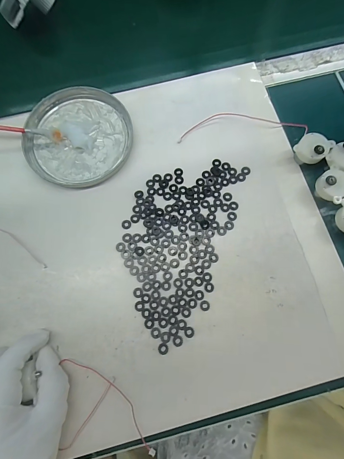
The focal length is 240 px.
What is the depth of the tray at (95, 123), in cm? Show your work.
Opposite edges: (21, 137), (133, 137)
Physical size ≈ 13.8 cm
Size in pixels = 133 - 21 = 112 px
Distance = focal length × physical size / size in pixels = 240 × 13.8 / 112 = 29.6 cm
